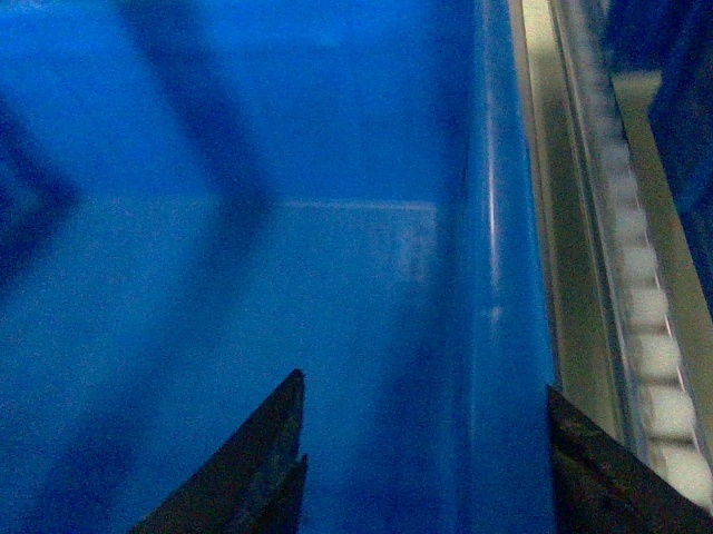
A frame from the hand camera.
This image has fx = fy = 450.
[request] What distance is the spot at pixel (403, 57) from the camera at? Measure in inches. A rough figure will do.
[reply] 9 in
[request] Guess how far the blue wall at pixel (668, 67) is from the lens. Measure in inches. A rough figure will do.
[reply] 16 in
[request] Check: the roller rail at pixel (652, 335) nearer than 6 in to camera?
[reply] no
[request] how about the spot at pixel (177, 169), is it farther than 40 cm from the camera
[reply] no
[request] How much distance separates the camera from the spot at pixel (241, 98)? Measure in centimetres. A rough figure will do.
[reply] 28 cm
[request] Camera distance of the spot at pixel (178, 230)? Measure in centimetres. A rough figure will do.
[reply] 32 cm
